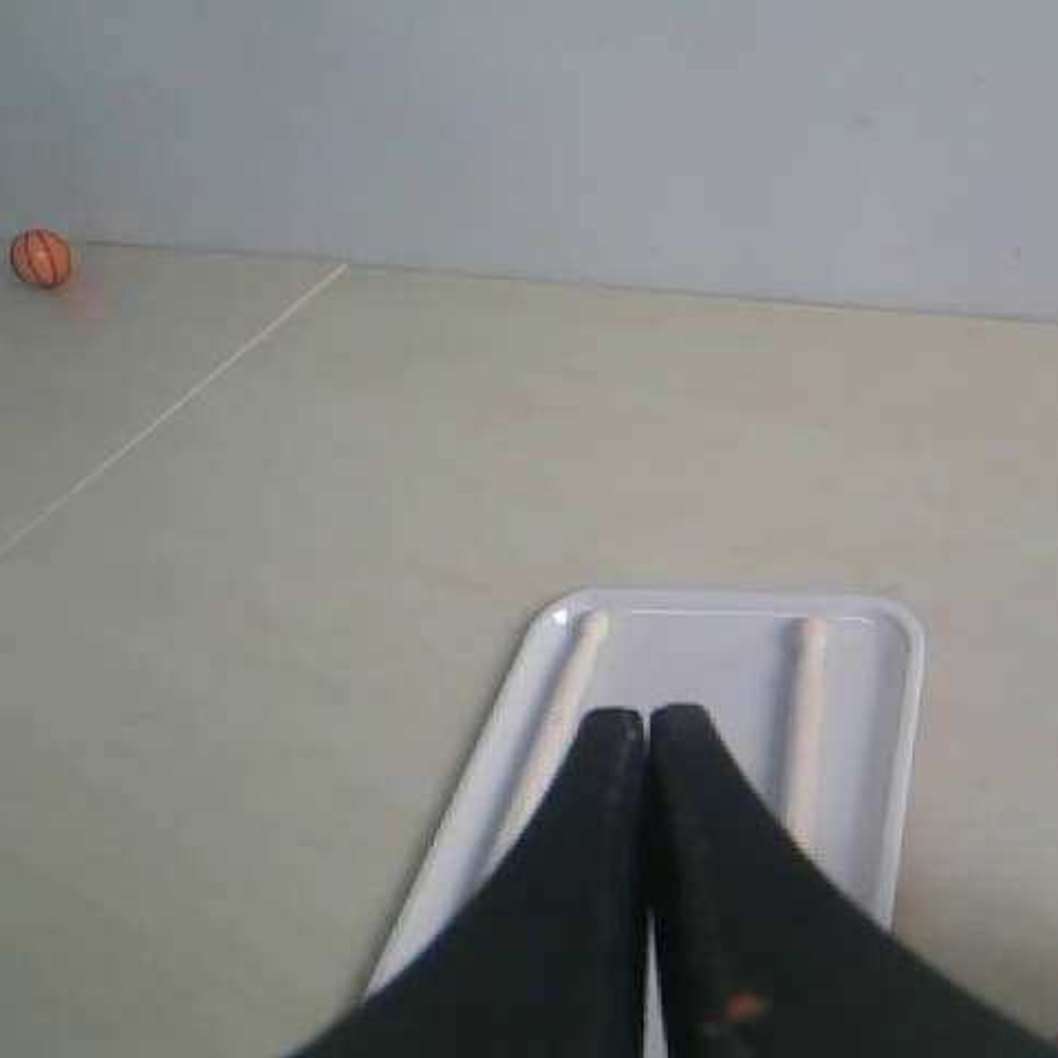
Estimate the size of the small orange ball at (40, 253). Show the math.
Physical size ≈ 5.8 cm
Endpoints: (40, 230), (40, 287)
Size in the image = 287 - 230 = 57 px
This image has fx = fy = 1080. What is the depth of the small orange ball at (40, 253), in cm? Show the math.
Depth = focal length * physical size / size in the image = 1080 * 5.8 / 57 = 109.9 cm
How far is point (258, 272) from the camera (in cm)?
99.6
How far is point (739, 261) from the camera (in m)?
0.72
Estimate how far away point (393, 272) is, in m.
0.92
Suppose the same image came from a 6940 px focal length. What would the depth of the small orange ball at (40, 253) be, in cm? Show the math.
Depth = focal length * physical size / size in the image = 6940 * 5.8 / 57 = 706.2 cm
